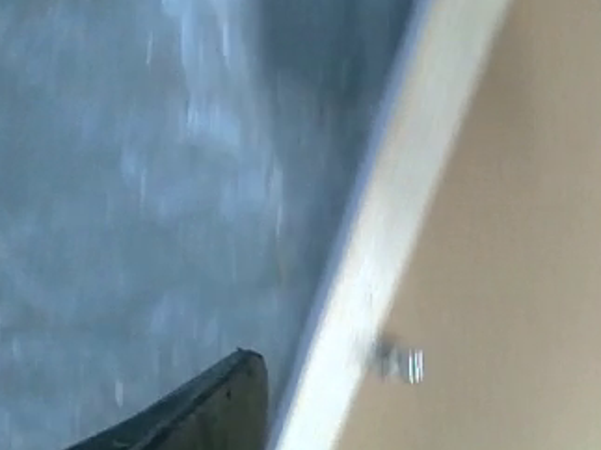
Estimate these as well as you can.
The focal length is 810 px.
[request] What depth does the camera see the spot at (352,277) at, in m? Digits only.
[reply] 0.206
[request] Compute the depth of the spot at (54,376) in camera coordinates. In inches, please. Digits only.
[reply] 9.8
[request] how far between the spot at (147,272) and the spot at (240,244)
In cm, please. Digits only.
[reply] 2.6
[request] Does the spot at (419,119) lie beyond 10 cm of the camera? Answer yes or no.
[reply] yes
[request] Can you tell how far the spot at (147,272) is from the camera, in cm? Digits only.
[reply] 22.7
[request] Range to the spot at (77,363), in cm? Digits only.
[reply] 24.5
